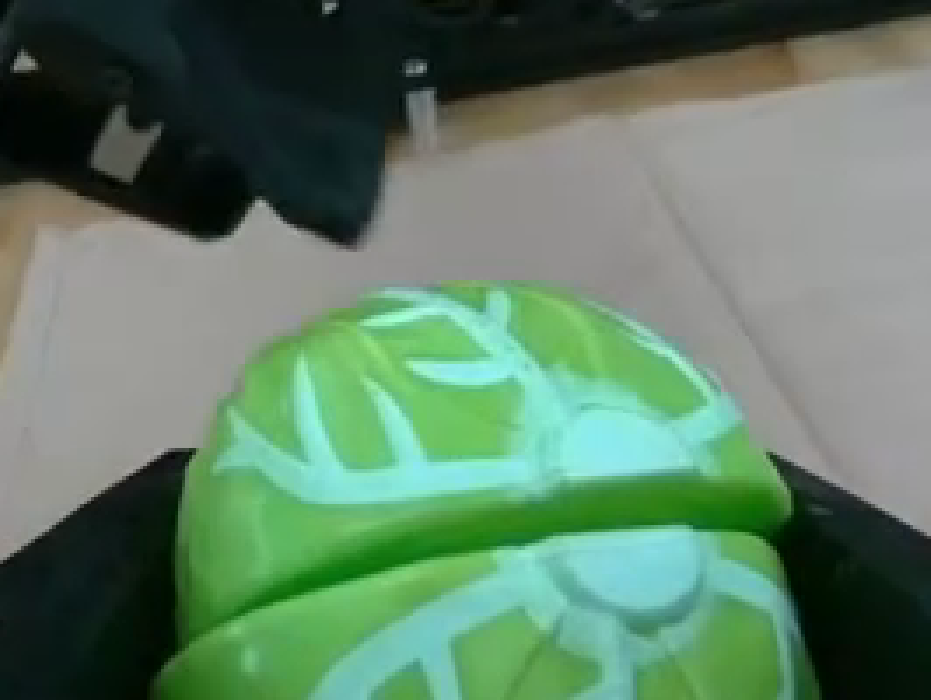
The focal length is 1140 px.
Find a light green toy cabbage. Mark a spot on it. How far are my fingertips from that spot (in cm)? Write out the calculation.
Where the fingertips would meet: at (473, 504), depth ~ 11.0 cm
Light green toy cabbage: at (484, 691), depth ~ 6.6 cm
Ahead = object depth - fingertip depth = 6.6 - 11.0 = -4.4 cm
Right of the fingertips ~ -0.3 cm
Down from the fingertips ~ 0.3 cm
Total distance = sqrt(ahead**2 + right**2 + down**2) = sqrt((-4.4)**2 + (-0.3)**2 + 0.3**2) = 4.4 cm
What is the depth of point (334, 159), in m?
0.15
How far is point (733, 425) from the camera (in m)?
0.08
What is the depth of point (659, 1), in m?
0.47
